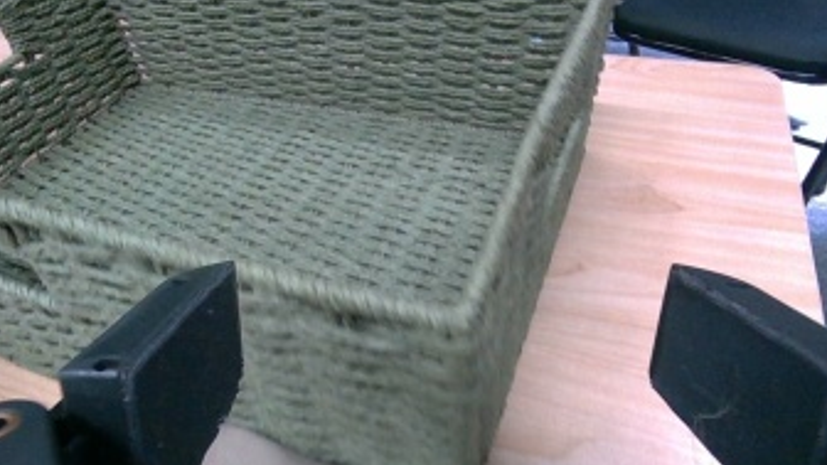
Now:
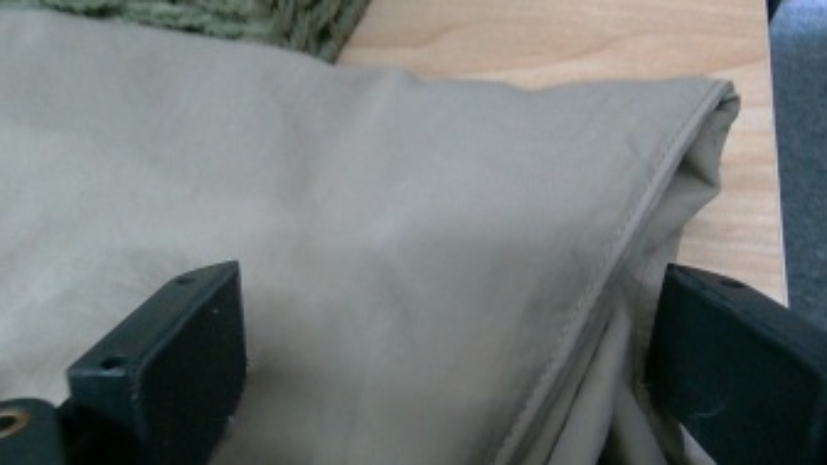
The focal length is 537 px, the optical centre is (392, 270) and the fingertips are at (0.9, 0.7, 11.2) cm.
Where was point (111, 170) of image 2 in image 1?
out of view
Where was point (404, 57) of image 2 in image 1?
out of view
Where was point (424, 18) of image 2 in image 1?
[556, 421]
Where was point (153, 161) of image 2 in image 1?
out of view
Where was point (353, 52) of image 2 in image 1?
[498, 453]
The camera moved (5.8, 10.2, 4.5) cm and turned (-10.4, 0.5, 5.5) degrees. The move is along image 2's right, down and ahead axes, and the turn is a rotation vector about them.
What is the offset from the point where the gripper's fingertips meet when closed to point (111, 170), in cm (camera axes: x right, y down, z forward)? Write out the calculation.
Match in image 1: out of view, so can't triangulate
Depth ≈ 11.7 cm
Right of the camera = (x − centre x) × depth / focal length = (111 − 392) × 11.7 / 537 = -6.1 cm
Down from the camera = (y − centre y) × depth / focal length = (170 − 270) × 11.7 / 537 = -2.2 cm
From the fingertips = (right, down, depth) − fingertips = (-6.1, -2.2, 11.7) − (0.9, 0.7, 11.2) = (-7.0, -2.9, 0.5) cm
Would closing now pinch that exact spot? no
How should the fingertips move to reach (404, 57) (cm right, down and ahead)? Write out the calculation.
Match in image 1: out of view, so can't triangulate
Depth ≈ 17.2 cm
Right of the camera = (x − centre x) × depth / focal length = (404 − 392) × 17.2 / 537 = 0.4 cm
Down from the camera = (y − centre y) × depth / focal length = (57 − 270) × 17.2 / 537 = -6.8 cm
From the fingertips = (right, down, depth) − fingertips = (0.4, -6.8, 17.2) − (0.9, 0.7, 11.2) = (-0.5, -7.5, 6.0) cm
Would closing now pinch that exact spot? no
